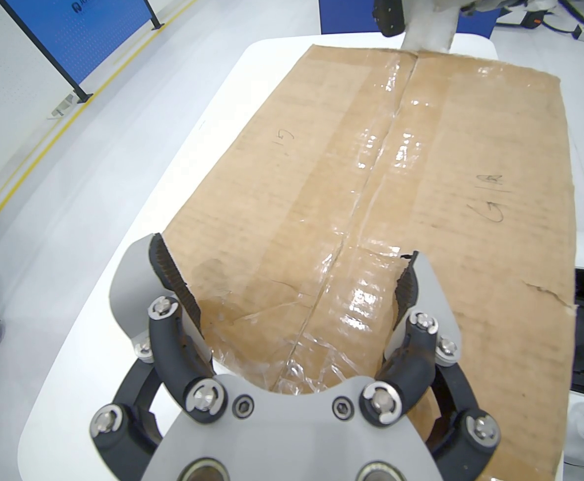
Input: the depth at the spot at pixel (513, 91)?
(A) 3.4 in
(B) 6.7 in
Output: (B) 6.7 in
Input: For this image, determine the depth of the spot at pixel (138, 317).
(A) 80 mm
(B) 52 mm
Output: (A) 80 mm
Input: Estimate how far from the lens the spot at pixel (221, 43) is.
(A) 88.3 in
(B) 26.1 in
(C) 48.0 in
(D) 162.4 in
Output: (A) 88.3 in
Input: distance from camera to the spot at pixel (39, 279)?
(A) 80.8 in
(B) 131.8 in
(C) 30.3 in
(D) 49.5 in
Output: (D) 49.5 in
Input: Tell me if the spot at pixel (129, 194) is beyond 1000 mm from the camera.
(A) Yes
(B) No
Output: (A) Yes
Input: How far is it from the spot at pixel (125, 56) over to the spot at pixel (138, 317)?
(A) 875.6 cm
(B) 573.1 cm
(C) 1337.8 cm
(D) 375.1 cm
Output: (D) 375.1 cm
